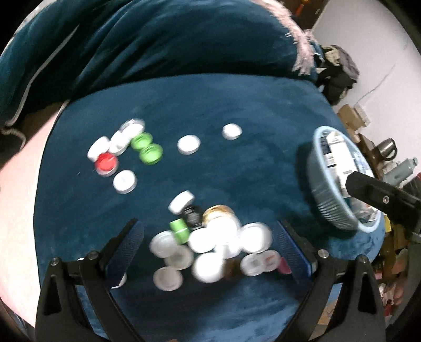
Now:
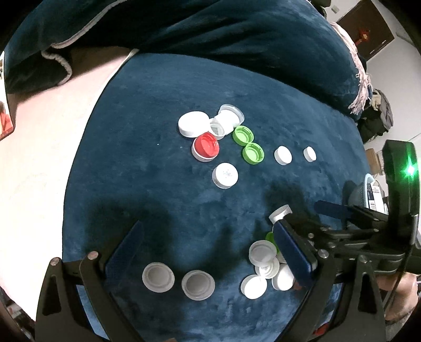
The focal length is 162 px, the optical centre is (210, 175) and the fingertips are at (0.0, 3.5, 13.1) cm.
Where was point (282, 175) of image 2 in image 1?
[189, 163]
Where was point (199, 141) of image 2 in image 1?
[99, 161]
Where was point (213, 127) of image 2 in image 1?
[115, 145]
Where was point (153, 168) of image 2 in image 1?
[76, 192]
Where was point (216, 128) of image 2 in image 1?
[117, 145]
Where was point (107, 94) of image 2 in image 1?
[48, 147]
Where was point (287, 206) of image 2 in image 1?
[188, 192]
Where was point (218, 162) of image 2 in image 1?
[117, 172]
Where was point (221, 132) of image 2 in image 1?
[121, 147]
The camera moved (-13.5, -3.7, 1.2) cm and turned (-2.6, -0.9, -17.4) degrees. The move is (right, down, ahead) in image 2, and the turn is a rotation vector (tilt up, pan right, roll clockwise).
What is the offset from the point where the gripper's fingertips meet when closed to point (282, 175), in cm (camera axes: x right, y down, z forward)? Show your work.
Match in image 1: (189, 163)
Lens distortion: small
Corrected for the turn = (189, 163) rotated by (2.6, 0.9, 17.4) degrees = (197, 150)
Parallax in x = 197 - 282 = -85 px
Pixels from centre = 197 - 210 = -13 px
Depth = (focal length * move right - pixels from centre * move ahead) / parallax = (162 * (-13.5) - (-13) * 1.2) / (-85) = (-2187 - (-15.6)) / (-85) = -2171.4 / (-85) = 25.5 cm
Right of the camera ≈ 12.2 cm
Down from the camera ≈ 0.0 cm
From the fingertips = (right, down, depth) - fingertips = (12.2, 0.0, 25.5) - (0.0, 3.5, 13.1) = (12.2, -3.5, 12.4) cm
Between the fingers? no
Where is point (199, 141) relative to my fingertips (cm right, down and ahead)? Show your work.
Match in image 1: (99, 161)
Lens distortion: too large to triangulate
Estimated depth ≈ 18.9 cm
Right of the camera = (x - centre x) * depth / focal length = (199 - 210) * 18.9 / 162 = -1.3 cm
Down from the camera = (y - centre y) * depth / focal length = (141 - 175) * 18.9 / 162 = -4.0 cm
From the fingertips = (right, down, depth) - fingertips = (-1.3, -4.0, 18.9) - (0.0, 3.5, 13.1) = (-1.3, -7.5, 5.8) cm
Between the fingers? no
